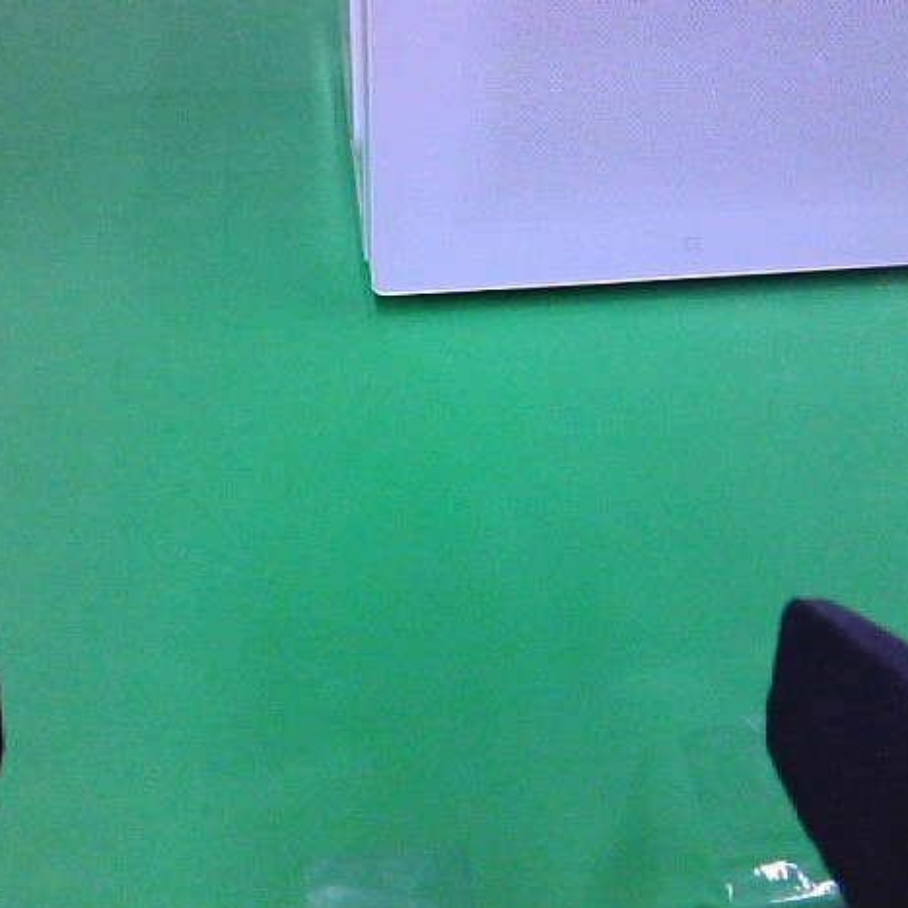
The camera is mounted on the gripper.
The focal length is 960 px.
What three-part shift, in the hand's frame, reaches the microwave oven at (685, 137)? Give it in inches. Round it. Move the gripper 6 inches right, 1 inch up and 16 inches forward.
